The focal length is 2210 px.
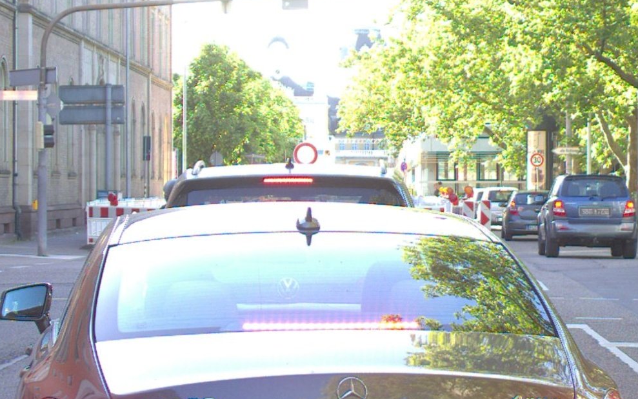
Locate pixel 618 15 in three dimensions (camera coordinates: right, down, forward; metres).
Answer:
(8.96, -5.46, 65.74)

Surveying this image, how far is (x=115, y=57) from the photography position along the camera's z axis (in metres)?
70.0

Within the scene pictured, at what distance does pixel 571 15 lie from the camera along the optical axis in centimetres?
6694

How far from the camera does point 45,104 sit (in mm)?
57002

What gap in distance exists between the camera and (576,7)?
65681 millimetres

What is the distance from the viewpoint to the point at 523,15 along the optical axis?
72.2m

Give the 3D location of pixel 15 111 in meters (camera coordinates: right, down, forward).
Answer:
(-7.40, -2.13, 54.24)

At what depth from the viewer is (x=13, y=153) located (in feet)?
177

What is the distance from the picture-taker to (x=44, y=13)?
187 feet

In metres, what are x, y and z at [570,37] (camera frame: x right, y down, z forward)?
(8.90, -5.69, 78.07)

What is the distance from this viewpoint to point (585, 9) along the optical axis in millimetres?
65822

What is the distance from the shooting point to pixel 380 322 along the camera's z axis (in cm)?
738
